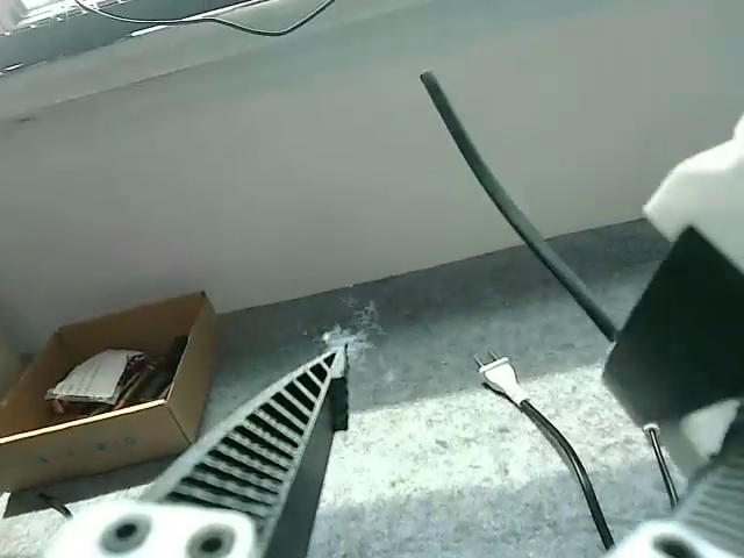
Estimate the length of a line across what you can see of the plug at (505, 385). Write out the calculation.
Actual size ≈ 3.5 cm
Edges: (491, 361), (517, 406)
Size in the image = √((517 − 491)² + (406 − 361)²) = 52 px
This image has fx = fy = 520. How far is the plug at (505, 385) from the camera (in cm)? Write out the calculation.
Depth = focal length × actual size ÷ size in the image = 520 × 3.5 ÷ 52 = 35.0 cm
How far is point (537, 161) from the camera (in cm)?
48.1
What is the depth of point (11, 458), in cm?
37.7
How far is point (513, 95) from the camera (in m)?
0.451
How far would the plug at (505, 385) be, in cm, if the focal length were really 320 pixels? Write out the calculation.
Depth = focal length × actual size ÷ size in the image = 320 × 3.5 ÷ 52 = 21.5 cm
